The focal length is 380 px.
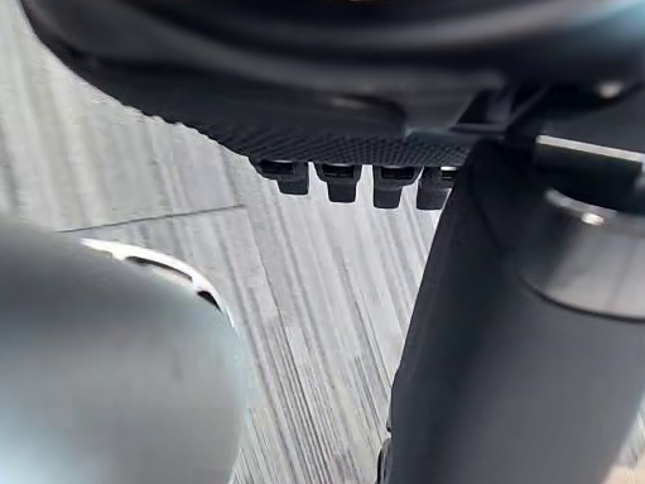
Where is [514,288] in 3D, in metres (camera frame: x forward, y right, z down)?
(0.044, 0.023, 0.006)

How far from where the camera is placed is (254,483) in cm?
61.8

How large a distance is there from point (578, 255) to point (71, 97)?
0.719 metres

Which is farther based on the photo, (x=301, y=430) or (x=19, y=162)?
(x=301, y=430)

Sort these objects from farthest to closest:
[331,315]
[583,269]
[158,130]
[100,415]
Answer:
[331,315] → [158,130] → [100,415] → [583,269]

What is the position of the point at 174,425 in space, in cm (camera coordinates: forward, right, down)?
(8.2, -3.0, 3.8)

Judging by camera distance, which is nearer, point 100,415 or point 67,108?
point 100,415

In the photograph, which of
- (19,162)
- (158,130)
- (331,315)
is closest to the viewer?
(19,162)

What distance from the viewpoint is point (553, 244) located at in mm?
41

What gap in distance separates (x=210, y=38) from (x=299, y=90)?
0.012m

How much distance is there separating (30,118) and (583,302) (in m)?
0.712

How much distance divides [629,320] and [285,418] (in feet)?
2.277

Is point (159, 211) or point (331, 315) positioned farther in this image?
point (331, 315)

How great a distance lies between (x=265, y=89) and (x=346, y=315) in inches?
28.30

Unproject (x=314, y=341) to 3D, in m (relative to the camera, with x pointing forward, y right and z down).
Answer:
(0.708, -0.014, 0.186)

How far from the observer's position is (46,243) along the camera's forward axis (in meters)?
0.077

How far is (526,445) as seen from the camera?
0.047 m

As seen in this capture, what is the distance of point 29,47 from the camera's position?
1.935ft

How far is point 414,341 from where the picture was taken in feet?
0.208

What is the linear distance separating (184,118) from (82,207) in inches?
23.91

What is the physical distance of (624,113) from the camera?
0.043 meters

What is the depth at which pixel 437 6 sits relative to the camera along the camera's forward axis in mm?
39

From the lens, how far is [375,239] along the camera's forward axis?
0.814 m
